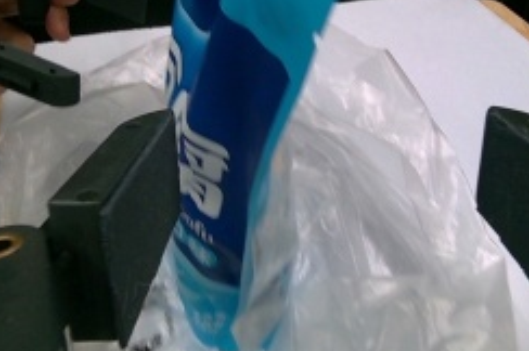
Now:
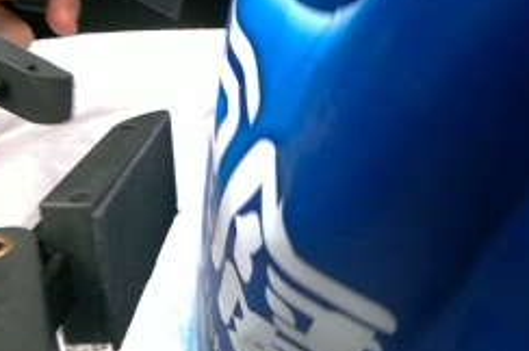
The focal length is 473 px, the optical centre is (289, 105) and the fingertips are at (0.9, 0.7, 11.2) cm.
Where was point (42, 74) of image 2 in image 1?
[59, 75]
